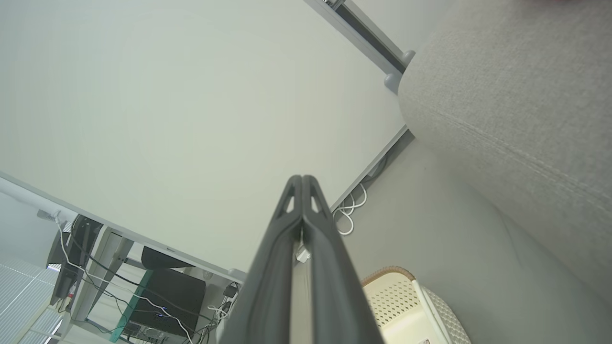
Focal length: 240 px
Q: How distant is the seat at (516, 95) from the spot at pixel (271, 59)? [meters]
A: 0.589 m.
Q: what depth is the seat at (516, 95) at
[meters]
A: 0.205 m.
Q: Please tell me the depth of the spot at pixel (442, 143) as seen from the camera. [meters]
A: 0.322 m.
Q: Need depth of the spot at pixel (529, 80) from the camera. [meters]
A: 0.198 m.
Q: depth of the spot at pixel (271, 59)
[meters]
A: 0.659 m.
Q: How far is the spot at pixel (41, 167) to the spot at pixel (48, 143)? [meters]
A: 0.105 m.
